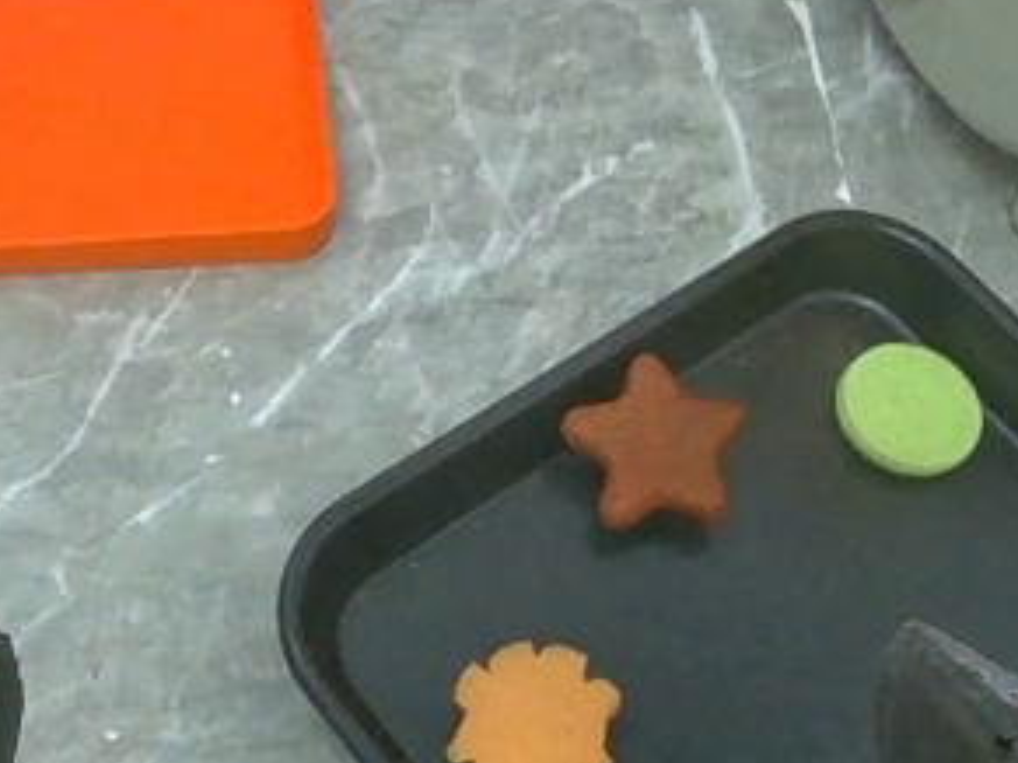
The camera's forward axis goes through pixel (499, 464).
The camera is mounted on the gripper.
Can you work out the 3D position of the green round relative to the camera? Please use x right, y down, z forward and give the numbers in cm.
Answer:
(12.3, -1.4, 45.1)
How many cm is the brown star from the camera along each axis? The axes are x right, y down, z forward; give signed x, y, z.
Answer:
(4.3, -0.8, 42.5)
